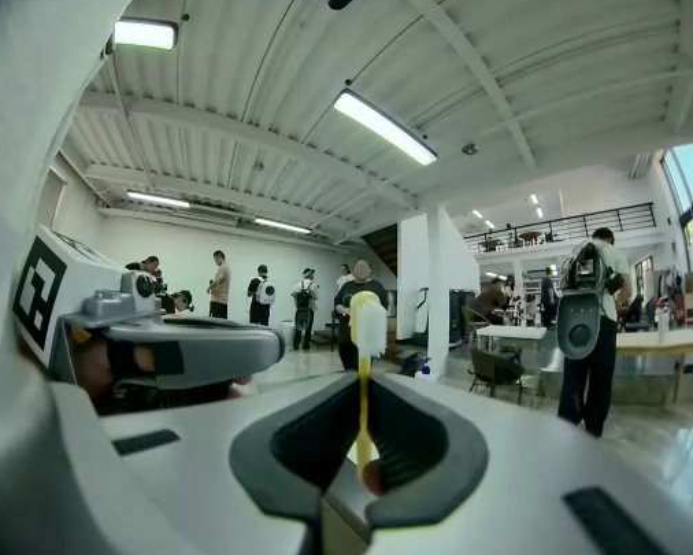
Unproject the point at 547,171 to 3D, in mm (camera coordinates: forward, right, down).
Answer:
(1428, 2059, -1094)

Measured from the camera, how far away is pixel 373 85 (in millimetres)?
1113

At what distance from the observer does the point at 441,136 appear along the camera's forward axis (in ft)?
4.826

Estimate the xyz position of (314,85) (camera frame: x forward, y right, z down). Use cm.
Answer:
(115.4, -25.9, -136.9)

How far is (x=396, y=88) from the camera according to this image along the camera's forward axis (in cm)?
111.0

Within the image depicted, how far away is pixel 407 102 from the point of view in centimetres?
120.4

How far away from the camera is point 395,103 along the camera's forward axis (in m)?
1.235

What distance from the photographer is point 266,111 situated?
4.523 feet

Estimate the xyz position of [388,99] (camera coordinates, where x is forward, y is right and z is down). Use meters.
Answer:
(1.206, 0.283, -1.308)

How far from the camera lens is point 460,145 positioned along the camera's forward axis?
1528mm

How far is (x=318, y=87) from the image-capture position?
1.166 metres

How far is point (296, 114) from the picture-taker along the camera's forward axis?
4.629ft
